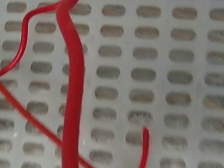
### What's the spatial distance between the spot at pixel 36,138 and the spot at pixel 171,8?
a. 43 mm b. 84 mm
b. 84 mm

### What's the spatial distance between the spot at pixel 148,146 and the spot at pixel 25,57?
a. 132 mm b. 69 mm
b. 69 mm

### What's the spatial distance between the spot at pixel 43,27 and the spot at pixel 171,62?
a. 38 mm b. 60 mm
b. 60 mm

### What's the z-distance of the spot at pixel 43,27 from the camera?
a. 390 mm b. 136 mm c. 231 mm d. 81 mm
b. 136 mm

